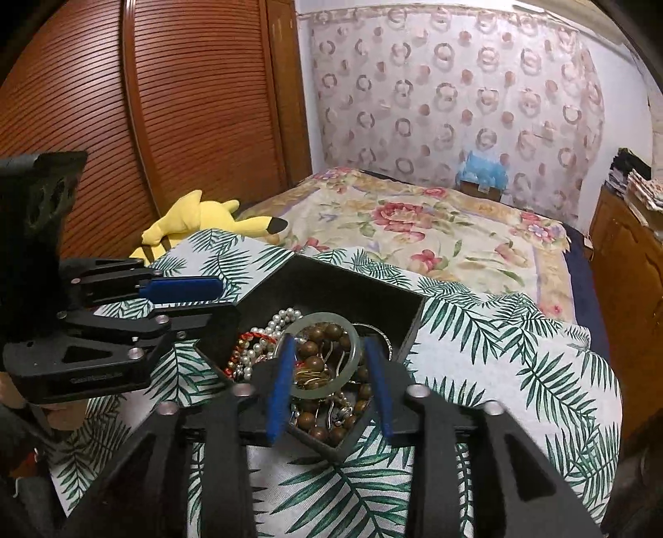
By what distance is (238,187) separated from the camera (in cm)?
108.2

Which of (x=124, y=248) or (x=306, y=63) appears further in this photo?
(x=306, y=63)

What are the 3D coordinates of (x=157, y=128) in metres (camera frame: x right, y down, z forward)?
(-0.626, -0.547, 0.646)

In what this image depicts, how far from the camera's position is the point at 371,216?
101.9 centimetres

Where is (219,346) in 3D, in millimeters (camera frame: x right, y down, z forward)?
(-89, 54, 187)

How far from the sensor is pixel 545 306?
1.813 ft

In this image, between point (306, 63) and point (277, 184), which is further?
point (306, 63)

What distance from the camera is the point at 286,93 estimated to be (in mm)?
1078

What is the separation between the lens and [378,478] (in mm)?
134

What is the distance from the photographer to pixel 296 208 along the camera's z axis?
1.034 m

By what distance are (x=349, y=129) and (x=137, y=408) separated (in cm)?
221.9

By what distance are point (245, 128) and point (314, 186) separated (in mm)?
458

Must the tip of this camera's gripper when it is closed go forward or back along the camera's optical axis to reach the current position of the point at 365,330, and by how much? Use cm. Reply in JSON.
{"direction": "forward", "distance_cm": 10.0}

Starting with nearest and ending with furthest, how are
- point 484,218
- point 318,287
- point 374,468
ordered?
point 374,468 < point 318,287 < point 484,218

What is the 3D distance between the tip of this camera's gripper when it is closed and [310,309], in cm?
13.0

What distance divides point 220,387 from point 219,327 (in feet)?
0.311

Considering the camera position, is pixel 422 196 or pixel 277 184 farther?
pixel 277 184

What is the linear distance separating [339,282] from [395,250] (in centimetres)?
63.6

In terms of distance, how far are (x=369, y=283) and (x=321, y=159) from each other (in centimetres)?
230.3

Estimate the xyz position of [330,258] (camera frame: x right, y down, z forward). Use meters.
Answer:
(-0.001, -0.055, 0.683)

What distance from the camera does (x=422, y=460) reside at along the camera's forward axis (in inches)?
1.85

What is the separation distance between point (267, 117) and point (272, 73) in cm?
25.4

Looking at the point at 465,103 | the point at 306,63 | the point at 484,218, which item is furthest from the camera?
the point at 306,63

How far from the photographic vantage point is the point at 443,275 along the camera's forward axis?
699mm

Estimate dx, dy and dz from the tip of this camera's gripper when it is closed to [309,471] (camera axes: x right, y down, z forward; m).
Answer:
(-0.016, 0.099, 0.013)

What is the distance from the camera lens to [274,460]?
0.149 metres

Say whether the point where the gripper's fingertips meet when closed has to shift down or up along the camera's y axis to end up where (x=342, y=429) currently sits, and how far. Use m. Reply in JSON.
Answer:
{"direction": "down", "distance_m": 0.069}
